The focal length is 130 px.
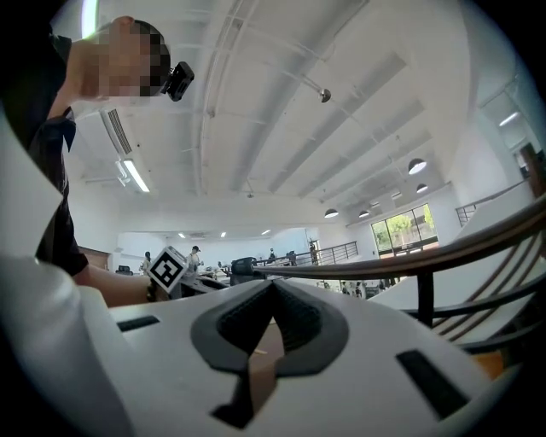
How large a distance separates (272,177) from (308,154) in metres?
1.524

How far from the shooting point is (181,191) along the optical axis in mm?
3632

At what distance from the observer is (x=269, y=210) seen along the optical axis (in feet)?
16.368

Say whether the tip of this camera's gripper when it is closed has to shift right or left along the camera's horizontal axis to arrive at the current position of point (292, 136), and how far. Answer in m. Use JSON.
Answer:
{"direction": "right", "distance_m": 0.498}

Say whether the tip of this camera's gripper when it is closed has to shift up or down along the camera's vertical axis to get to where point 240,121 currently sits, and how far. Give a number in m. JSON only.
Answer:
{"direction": "up", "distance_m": 1.927}

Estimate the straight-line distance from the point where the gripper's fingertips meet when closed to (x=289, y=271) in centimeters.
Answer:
86.8

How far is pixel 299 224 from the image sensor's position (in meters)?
5.400

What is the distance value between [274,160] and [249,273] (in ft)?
10.848

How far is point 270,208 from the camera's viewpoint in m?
5.034

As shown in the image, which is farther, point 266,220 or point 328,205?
point 328,205

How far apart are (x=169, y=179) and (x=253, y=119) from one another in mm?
2800

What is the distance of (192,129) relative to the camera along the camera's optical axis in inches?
72.89

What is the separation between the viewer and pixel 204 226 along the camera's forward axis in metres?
3.854

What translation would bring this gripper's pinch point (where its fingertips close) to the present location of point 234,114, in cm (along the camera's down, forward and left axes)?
(-195.9, 188.2, 70.5)

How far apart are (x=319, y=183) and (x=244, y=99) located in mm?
3841

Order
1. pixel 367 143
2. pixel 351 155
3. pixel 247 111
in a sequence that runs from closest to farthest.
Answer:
pixel 247 111, pixel 367 143, pixel 351 155

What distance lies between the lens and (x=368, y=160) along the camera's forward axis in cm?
354.8

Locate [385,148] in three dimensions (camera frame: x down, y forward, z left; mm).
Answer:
(-2128, 2991, -3563)

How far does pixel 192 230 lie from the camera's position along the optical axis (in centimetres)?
366.2

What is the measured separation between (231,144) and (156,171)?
6.932 feet

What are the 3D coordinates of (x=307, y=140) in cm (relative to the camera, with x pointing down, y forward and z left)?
(-197.2, 298.7, -91.7)

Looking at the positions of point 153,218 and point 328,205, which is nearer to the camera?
point 153,218

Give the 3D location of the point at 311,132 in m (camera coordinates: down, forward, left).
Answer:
(-2.052, 2.752, -0.972)

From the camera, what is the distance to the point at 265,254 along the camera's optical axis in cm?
595.7

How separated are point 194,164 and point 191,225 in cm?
196.8

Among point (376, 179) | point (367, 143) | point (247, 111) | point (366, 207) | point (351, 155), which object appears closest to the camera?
point (247, 111)

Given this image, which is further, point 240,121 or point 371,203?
point 371,203
